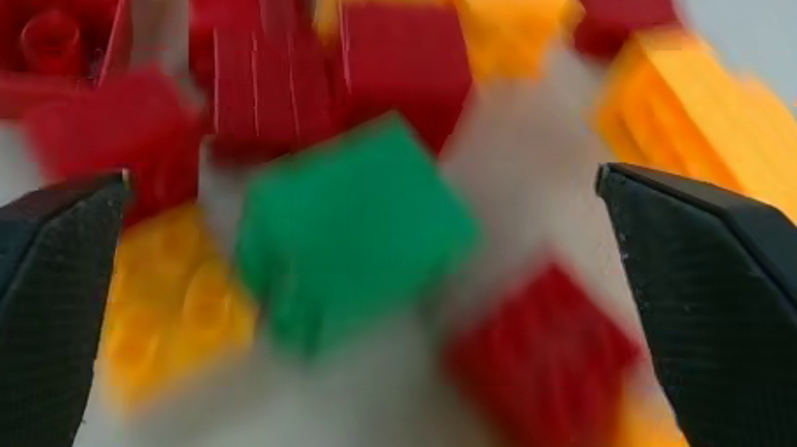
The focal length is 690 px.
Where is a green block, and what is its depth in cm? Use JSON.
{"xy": [355, 226], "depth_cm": 13.6}
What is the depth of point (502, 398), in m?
0.14
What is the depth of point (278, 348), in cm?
14.9
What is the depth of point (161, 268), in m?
0.14
